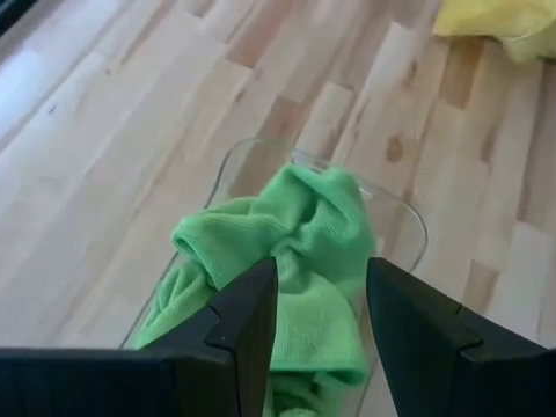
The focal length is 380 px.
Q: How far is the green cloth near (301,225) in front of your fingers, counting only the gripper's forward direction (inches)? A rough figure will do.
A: 7
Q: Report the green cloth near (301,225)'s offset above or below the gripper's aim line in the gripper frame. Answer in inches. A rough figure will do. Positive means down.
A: 2
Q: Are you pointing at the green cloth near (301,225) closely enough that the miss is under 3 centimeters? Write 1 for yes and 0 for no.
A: 0
